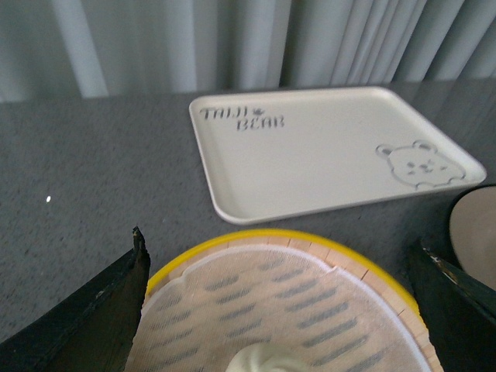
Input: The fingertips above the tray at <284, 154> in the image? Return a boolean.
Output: False.
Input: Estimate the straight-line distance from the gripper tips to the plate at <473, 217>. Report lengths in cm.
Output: About 31.3cm.
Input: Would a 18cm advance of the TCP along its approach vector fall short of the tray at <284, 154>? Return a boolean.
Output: true
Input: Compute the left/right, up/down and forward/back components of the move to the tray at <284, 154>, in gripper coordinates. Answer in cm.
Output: Move 4.4cm to the right, 10.5cm down and 32.6cm forward.
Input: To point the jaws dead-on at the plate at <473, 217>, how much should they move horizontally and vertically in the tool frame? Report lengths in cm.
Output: Shift 22.6cm to the right and 11.4cm down.
